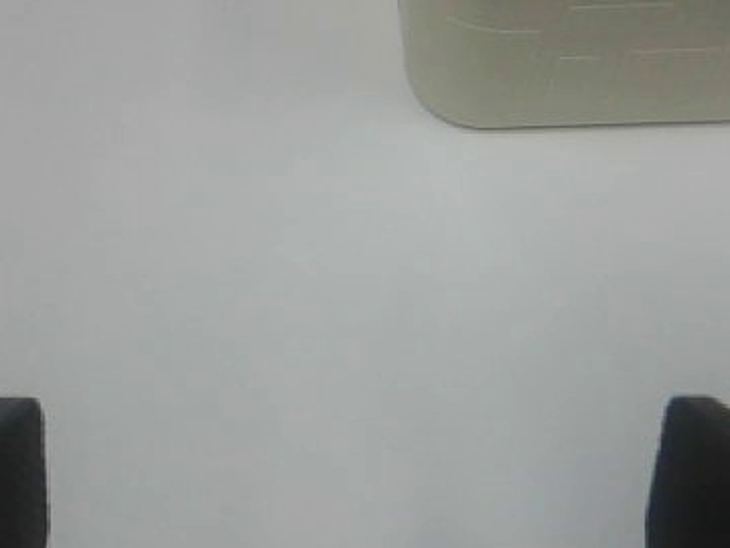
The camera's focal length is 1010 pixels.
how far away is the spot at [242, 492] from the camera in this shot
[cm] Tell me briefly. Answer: It's about 33.8 cm away.
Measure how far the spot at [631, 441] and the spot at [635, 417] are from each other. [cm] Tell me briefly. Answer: 0.9 cm or so.
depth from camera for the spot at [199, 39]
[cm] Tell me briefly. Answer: About 43.3 cm.
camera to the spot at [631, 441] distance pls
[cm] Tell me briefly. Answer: The depth is 35.2 cm.
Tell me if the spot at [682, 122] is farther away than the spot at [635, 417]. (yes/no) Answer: Yes.
